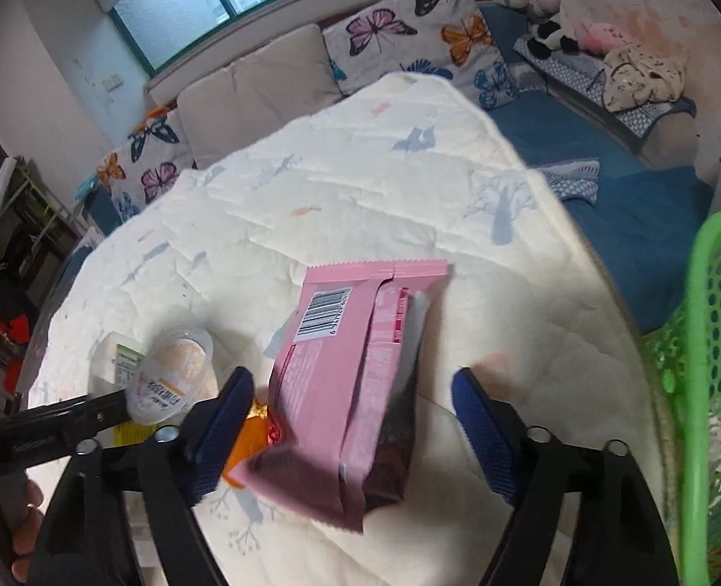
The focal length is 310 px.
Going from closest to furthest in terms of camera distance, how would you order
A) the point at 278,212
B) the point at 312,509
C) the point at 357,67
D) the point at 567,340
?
the point at 312,509 → the point at 567,340 → the point at 278,212 → the point at 357,67

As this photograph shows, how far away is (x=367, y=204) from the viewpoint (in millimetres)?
216

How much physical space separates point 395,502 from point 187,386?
0.407 feet

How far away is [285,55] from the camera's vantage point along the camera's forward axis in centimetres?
73.1

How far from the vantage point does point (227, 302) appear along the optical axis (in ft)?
0.686

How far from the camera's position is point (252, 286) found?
0.685 feet

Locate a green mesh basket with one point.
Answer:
(710,347)

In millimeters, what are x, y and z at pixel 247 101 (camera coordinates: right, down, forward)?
(-360, -619, 807)

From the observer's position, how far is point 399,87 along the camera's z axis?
0.327 metres

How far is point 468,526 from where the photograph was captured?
0.290 ft

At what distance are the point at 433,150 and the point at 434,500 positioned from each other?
0.238m

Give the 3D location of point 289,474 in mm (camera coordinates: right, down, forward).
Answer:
(-24, 64, 93)

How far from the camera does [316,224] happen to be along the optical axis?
22.2 centimetres

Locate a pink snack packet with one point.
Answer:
(350, 367)

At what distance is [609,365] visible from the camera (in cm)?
10.1

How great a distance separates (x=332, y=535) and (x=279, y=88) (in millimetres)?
1040

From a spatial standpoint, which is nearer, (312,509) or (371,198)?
(312,509)

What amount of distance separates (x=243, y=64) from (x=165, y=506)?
1119 mm

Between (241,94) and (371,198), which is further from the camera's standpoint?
(241,94)
